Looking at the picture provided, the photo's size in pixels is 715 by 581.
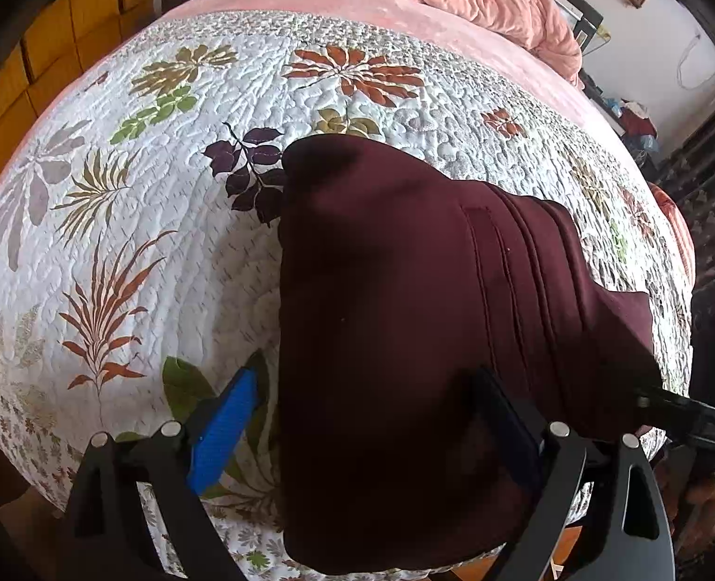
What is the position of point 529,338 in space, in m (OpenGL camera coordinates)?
(0.085, -0.023, -0.123)

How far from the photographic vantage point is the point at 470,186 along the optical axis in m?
0.149

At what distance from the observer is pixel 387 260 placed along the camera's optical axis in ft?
0.396

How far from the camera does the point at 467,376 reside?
0.370ft

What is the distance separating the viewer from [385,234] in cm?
12.4

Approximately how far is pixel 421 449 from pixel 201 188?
18.8 centimetres

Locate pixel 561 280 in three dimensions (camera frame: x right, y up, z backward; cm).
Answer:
(11.7, 0.6, -13.5)

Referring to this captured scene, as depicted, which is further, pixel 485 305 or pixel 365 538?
pixel 485 305

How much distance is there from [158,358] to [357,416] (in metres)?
0.103

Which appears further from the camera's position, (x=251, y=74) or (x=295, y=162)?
(x=251, y=74)

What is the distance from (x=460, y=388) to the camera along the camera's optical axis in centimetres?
11.1

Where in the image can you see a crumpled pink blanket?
(504,14)

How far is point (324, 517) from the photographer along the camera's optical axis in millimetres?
91

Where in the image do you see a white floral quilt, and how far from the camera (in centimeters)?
(152, 197), 14.5 centimeters

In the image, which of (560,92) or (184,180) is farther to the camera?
(560,92)

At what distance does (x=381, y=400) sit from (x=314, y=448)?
34 millimetres

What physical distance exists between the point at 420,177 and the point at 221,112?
17.3cm

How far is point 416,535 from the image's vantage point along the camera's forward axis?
8.7cm

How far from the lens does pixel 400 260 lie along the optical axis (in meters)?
0.121
